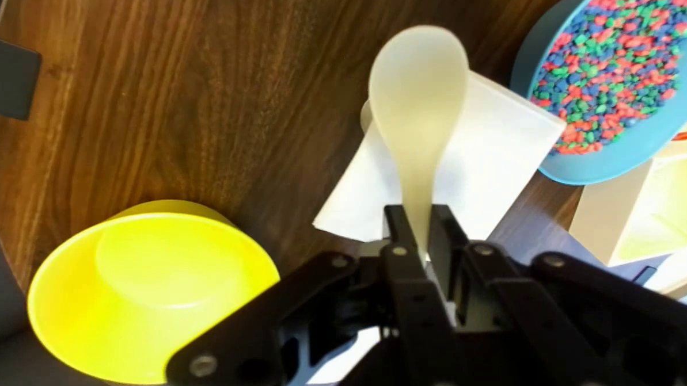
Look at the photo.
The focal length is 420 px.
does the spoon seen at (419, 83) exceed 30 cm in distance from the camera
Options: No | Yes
No

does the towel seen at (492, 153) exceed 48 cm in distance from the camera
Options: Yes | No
No

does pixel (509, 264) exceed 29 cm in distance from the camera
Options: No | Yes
No

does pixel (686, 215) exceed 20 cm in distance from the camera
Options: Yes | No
Yes

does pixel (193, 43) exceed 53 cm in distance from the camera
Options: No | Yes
No

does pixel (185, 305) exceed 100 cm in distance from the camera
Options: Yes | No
No

